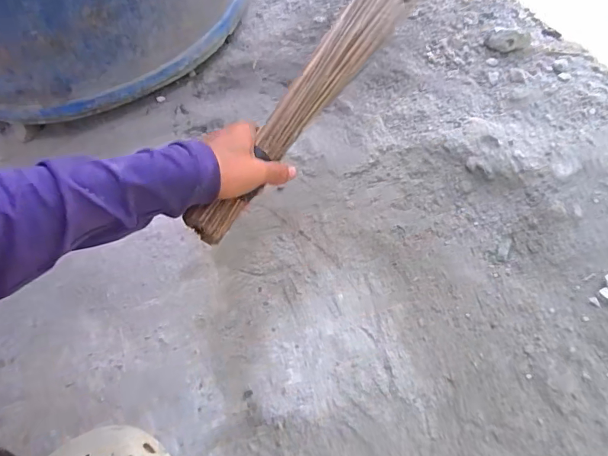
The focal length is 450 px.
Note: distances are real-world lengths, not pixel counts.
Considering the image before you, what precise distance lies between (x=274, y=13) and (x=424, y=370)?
0.629 m

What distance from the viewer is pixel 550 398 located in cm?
46.9

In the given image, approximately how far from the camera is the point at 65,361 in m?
0.496

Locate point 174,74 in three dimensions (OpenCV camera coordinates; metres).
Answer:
(-0.193, -0.228, 0.650)

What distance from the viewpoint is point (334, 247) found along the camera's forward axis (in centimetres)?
55.5

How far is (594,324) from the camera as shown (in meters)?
0.504

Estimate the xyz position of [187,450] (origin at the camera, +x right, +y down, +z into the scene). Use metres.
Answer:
(-0.112, 0.212, 0.442)

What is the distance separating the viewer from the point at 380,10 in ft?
1.576

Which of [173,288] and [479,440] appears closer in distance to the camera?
[479,440]

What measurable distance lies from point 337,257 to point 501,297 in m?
0.190

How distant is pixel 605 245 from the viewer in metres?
0.556

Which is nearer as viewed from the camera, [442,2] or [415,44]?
[415,44]

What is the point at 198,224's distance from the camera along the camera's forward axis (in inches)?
15.90

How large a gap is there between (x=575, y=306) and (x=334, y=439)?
30.2 centimetres

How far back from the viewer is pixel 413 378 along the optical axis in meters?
0.477

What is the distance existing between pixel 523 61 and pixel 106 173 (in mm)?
648

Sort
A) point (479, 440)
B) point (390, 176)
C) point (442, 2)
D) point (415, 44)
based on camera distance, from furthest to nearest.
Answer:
point (442, 2), point (415, 44), point (390, 176), point (479, 440)

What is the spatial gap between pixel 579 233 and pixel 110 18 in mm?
629

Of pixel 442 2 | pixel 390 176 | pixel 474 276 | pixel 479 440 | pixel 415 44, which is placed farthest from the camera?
pixel 442 2

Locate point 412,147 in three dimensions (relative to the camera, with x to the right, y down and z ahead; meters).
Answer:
(0.147, -0.110, 0.616)

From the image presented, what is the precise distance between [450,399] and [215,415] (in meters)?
0.235

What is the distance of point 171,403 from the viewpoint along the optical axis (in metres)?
0.466

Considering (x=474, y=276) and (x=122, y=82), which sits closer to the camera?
(x=474, y=276)
